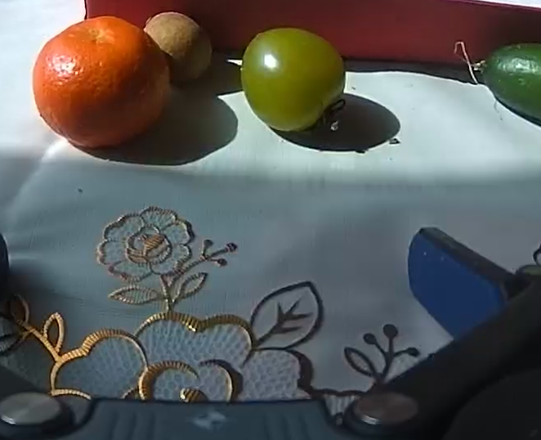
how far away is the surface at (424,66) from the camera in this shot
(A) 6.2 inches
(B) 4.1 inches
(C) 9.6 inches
(C) 9.6 inches
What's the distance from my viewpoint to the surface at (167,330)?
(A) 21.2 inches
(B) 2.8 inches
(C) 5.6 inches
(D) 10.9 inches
(C) 5.6 inches
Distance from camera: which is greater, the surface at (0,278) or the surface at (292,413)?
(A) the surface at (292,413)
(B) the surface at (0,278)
(B) the surface at (0,278)
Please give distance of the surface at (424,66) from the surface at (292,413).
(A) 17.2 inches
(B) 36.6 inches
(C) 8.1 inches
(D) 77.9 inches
(C) 8.1 inches
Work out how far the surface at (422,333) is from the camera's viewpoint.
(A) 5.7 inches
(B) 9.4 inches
(A) 5.7 inches
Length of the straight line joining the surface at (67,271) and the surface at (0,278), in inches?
0.7 inches.
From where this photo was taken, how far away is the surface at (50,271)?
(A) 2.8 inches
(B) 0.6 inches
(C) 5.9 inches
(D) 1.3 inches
(C) 5.9 inches
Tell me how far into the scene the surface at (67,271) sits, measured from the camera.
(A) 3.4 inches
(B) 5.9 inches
(B) 5.9 inches
